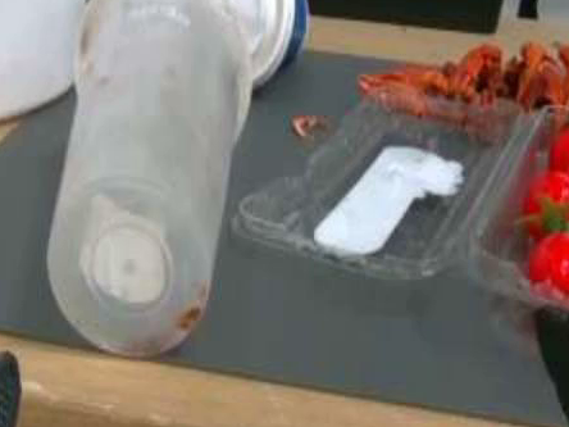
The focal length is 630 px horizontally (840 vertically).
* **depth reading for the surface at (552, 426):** 9 in
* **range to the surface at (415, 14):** 29 in
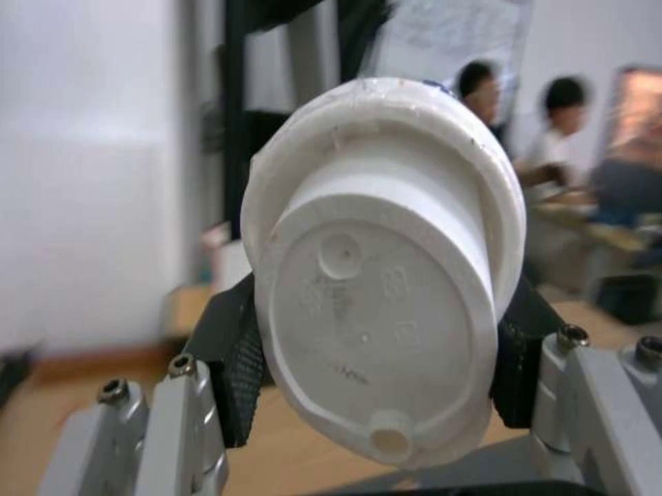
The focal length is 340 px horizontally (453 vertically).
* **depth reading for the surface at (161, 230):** 19 in
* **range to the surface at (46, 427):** 15 in
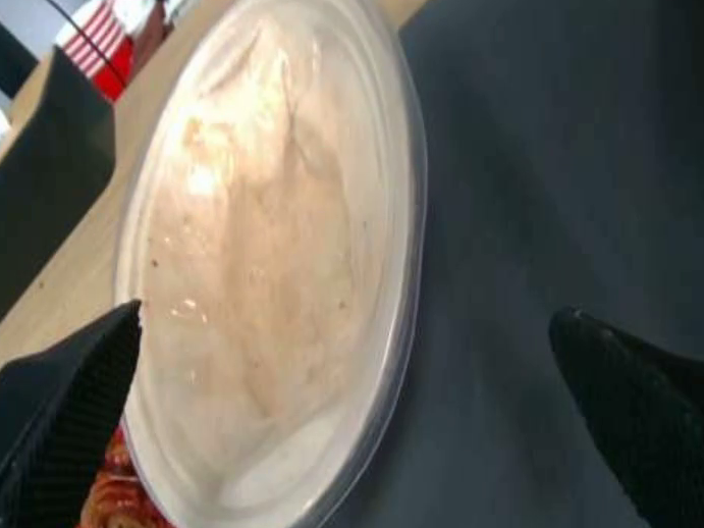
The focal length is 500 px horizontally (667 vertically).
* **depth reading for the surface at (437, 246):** 9 in
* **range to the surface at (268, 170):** 10 in
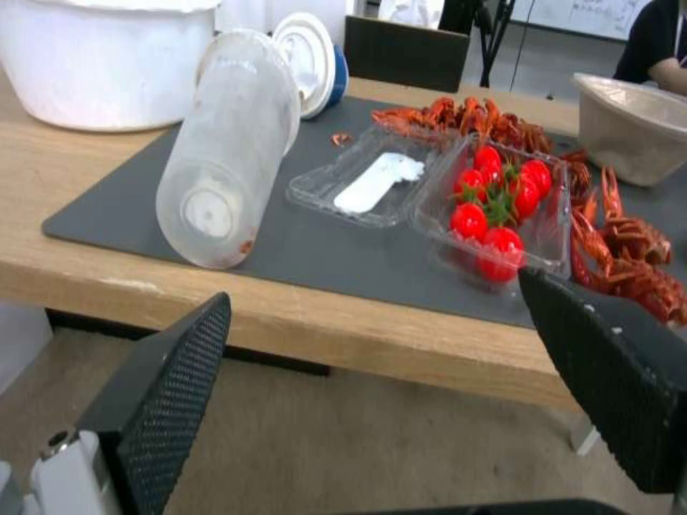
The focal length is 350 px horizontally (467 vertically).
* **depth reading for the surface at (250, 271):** 9 in
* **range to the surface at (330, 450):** 41 in
